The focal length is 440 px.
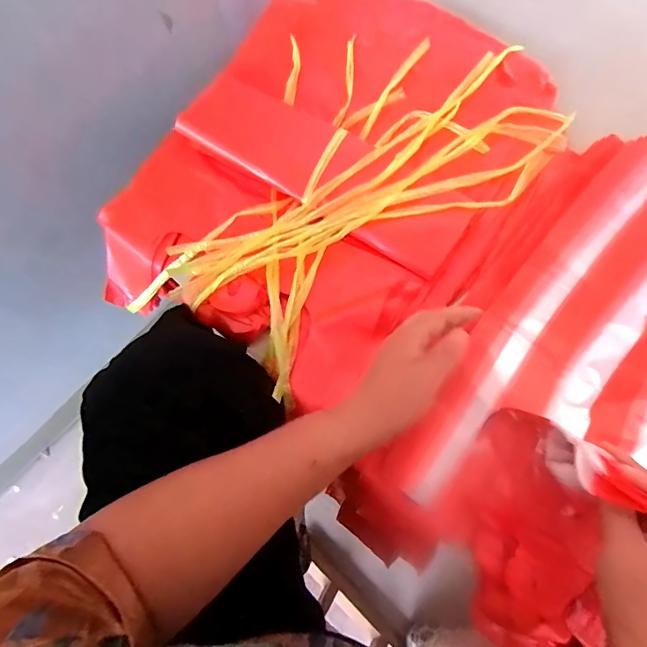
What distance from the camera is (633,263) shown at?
452 mm

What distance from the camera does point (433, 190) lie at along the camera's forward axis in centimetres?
50.8

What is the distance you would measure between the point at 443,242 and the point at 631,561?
12.90 inches

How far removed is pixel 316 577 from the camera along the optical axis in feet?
2.63

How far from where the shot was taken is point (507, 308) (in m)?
0.46

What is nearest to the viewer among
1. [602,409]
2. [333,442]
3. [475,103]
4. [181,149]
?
[333,442]

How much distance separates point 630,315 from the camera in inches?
18.03

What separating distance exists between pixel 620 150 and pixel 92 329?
95.2 cm

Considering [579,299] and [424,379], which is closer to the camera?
[424,379]

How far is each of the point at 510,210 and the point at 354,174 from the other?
0.19 meters

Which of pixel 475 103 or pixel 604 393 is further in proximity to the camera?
pixel 475 103

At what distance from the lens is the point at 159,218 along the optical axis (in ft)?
1.69

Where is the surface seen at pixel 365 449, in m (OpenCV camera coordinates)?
(0.034, 0.104, 0.355)

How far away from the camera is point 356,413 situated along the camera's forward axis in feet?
1.15

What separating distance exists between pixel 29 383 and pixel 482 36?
1016 millimetres

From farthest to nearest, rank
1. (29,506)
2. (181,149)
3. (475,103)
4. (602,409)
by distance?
1. (29,506)
2. (475,103)
3. (181,149)
4. (602,409)

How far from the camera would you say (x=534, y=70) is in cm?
54.7

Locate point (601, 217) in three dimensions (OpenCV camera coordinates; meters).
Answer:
(0.300, -0.114, 0.477)

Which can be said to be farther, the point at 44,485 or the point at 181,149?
the point at 44,485

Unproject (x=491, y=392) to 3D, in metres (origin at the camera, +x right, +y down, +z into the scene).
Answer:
(0.165, 0.068, 0.427)

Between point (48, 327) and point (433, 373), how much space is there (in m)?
0.80

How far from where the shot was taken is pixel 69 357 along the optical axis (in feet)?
3.06

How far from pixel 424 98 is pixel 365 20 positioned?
5.31 inches
